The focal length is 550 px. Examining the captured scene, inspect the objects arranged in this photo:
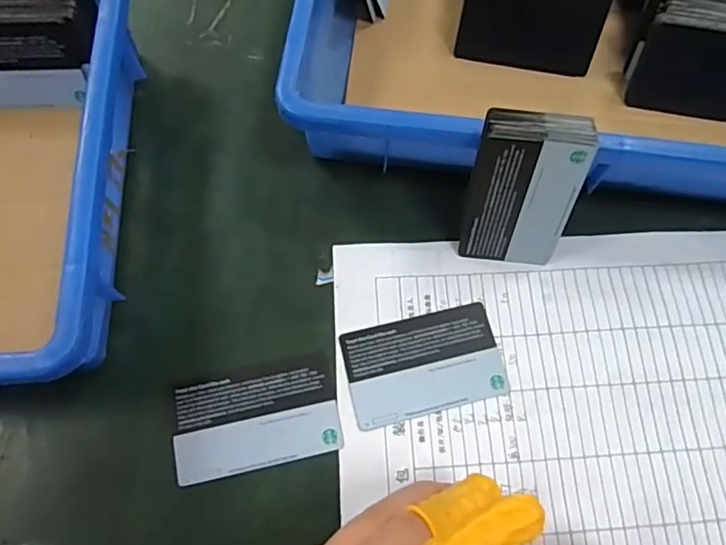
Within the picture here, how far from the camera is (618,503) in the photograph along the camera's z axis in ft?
0.92

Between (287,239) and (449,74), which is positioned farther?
(449,74)

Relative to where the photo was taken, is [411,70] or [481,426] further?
[411,70]

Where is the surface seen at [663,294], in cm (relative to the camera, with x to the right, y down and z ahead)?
(17.7, 1.3, 32.0)

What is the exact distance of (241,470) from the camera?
28.5 centimetres

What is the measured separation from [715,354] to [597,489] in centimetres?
10.5

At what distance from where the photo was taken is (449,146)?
295 millimetres

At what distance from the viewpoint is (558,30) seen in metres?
0.35

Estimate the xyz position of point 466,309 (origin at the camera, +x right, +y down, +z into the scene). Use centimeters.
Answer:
(5.9, 2.1, 31.6)

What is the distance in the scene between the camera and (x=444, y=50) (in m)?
0.37

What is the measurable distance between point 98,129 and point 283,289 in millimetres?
124

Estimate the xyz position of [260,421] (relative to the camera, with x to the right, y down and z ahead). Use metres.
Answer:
(-0.054, 0.078, 0.293)

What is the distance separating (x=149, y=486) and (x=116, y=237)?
13.4 cm

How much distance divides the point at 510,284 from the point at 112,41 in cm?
25.8

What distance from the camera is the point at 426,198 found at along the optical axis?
336 mm

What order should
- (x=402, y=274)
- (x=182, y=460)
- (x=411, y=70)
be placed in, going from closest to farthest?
(x=182, y=460), (x=402, y=274), (x=411, y=70)

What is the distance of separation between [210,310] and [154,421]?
0.212 feet

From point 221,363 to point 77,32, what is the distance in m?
0.20

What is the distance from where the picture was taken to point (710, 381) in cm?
30.2

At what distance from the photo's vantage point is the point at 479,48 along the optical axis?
0.37 metres

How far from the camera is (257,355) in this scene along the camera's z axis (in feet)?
1.00

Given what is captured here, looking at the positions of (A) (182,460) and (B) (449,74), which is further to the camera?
(B) (449,74)

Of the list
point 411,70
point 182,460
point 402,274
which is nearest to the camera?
point 182,460
